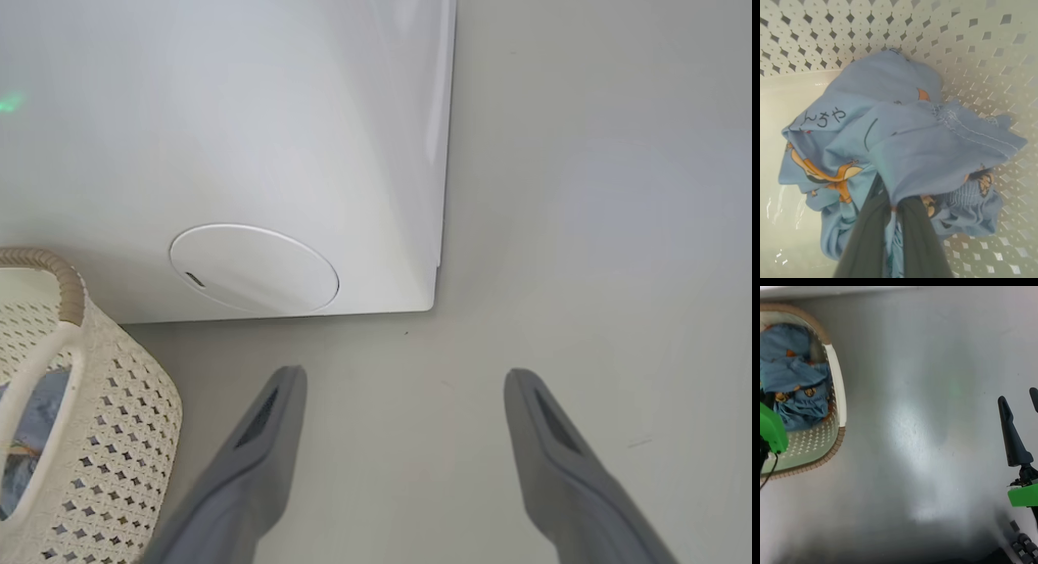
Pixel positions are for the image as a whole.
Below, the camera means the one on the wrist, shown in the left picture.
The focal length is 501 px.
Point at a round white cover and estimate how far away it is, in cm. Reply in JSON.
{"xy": [253, 267], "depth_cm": 30.9}
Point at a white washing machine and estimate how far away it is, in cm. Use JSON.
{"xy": [195, 85], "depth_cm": 19.5}
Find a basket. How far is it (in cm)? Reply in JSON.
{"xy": [123, 423], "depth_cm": 29.9}
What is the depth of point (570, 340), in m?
0.330
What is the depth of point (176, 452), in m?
0.362
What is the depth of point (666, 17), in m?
0.463
